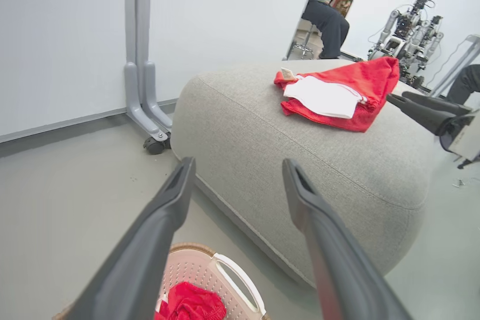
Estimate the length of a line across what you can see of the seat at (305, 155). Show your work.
Real size ≈ 50.5 cm
Opposite edges: (212, 71), (409, 249)
Size in pixels = √((409 − 212)² + (249 − 71)²) = 266 px
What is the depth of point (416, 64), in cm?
281.4
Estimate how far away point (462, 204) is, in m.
0.97
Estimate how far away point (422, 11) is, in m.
2.23
